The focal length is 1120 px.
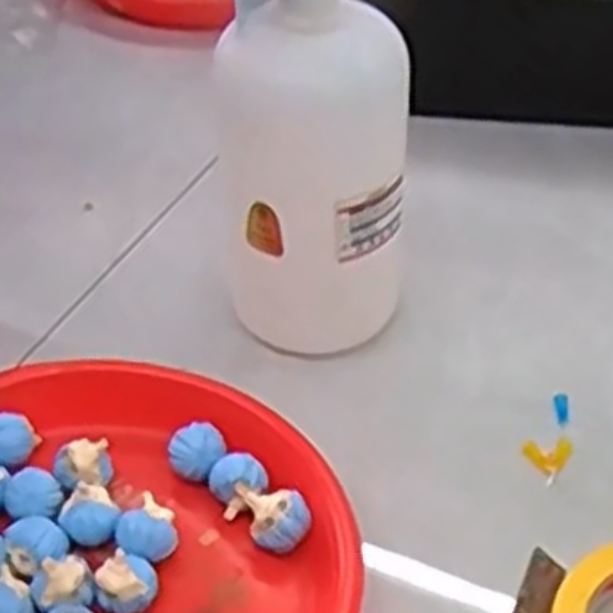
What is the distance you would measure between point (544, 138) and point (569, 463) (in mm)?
284

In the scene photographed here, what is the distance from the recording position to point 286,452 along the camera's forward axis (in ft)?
1.698

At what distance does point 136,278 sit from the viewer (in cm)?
67.3

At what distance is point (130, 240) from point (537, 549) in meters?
0.325

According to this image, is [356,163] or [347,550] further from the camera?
[356,163]

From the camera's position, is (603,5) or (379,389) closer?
(379,389)

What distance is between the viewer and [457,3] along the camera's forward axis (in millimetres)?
705

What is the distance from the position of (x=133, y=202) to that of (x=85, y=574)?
0.310 metres

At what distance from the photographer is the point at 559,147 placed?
75.7 cm

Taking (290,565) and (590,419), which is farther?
(590,419)

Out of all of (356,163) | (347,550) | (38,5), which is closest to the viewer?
(347,550)

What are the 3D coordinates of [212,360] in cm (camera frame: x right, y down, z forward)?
(-5.1, 2.9, 60.6)

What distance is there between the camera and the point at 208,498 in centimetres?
53.9

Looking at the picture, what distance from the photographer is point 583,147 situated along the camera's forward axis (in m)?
0.758

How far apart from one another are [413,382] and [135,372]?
0.145 metres

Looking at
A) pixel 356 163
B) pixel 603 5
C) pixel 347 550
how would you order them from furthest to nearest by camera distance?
pixel 603 5 > pixel 356 163 > pixel 347 550

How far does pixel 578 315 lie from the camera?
2.091 ft

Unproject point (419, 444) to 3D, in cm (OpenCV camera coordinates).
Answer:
(5.5, 6.8, 55.1)

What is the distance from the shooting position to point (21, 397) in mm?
554

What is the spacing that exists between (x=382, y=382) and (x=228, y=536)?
12.2 centimetres

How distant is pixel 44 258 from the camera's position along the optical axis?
2.261ft

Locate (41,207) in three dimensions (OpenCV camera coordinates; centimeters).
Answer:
(-17.1, -6.4, 72.3)

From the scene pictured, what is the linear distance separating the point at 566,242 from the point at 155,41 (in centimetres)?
36.5
